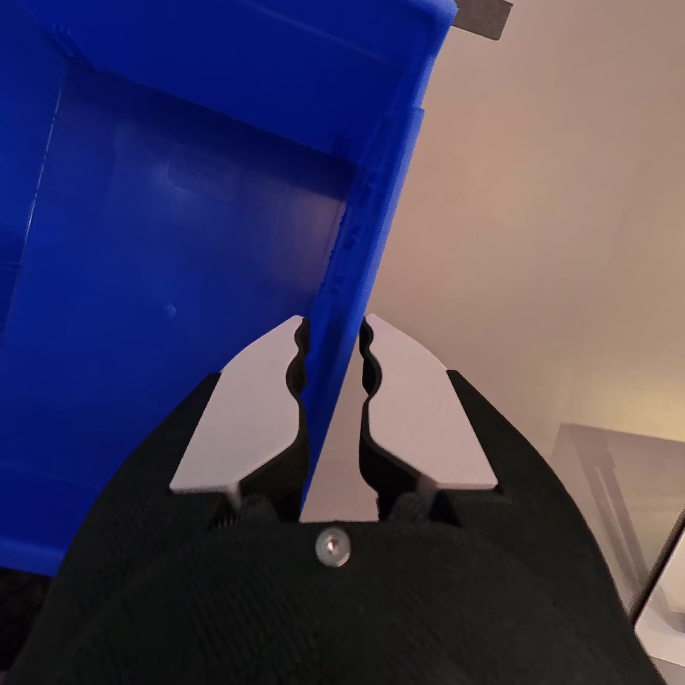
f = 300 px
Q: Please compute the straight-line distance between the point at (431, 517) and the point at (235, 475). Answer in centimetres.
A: 4.4cm
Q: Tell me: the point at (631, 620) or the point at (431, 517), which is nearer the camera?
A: The point at (431, 517)
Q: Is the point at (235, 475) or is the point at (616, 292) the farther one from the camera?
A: The point at (616, 292)
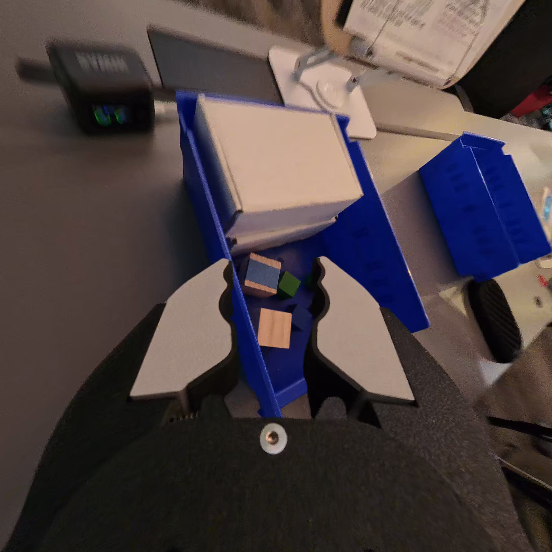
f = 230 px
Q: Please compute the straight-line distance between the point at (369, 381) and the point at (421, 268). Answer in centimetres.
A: 48.1cm
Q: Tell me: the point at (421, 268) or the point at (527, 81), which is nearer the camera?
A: The point at (421, 268)
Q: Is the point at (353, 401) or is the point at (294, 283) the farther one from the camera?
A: The point at (294, 283)
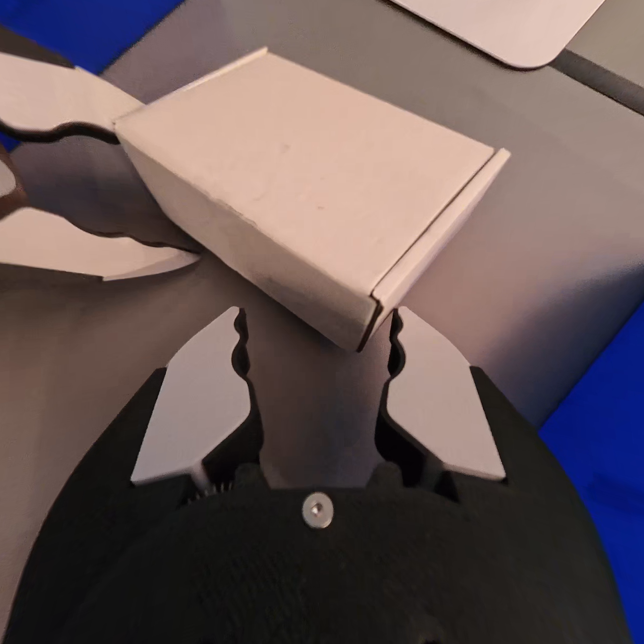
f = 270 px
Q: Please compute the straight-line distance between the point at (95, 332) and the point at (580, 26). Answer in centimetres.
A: 43.6cm
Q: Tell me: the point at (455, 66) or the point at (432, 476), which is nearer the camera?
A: The point at (432, 476)
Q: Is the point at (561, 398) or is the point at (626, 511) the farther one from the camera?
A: The point at (561, 398)
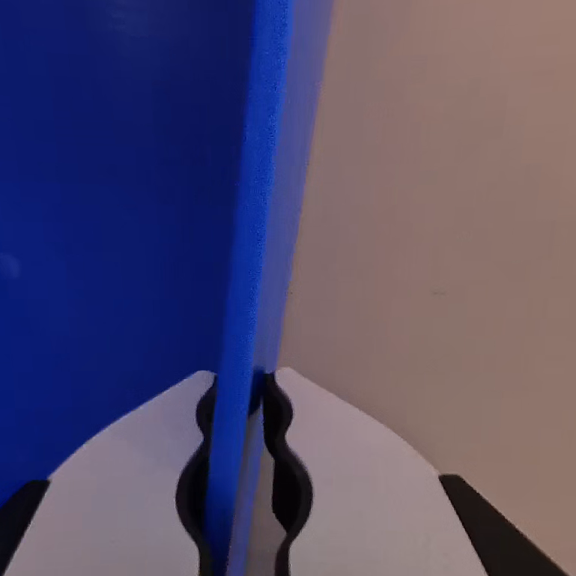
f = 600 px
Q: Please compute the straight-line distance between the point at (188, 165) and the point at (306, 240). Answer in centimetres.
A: 3.9cm
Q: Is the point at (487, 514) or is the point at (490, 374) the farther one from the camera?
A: The point at (490, 374)
